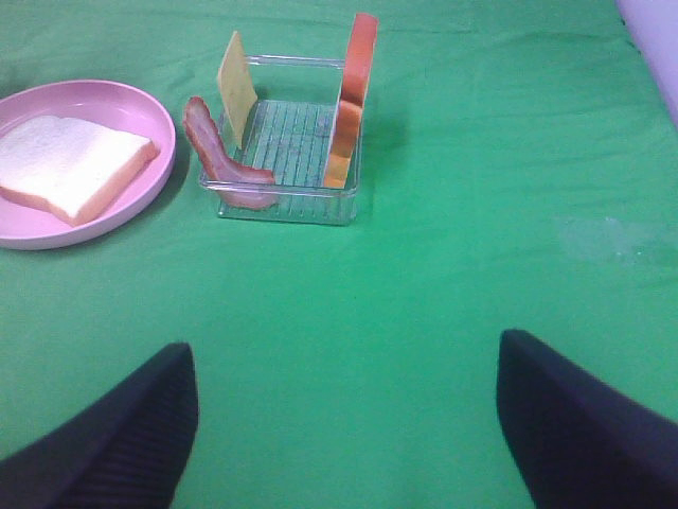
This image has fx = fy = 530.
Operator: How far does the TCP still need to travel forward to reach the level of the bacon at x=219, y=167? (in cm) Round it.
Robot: Approx. 35 centimetres.
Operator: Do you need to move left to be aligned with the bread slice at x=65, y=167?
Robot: yes
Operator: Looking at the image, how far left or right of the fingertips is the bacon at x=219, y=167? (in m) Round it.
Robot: 0.09 metres left, approximately.
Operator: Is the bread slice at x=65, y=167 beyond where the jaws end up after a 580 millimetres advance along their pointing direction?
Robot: no
